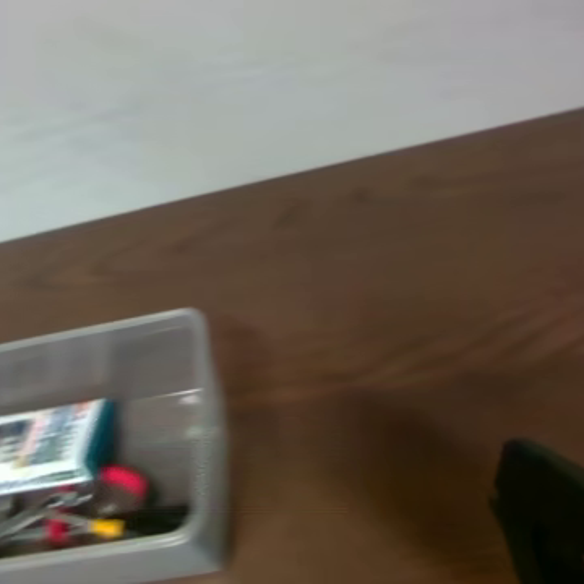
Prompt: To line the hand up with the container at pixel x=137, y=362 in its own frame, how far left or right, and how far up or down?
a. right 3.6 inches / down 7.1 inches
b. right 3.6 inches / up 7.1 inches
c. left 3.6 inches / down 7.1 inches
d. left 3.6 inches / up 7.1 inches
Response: c

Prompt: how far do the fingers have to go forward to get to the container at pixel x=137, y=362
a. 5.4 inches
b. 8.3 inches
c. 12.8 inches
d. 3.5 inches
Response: c

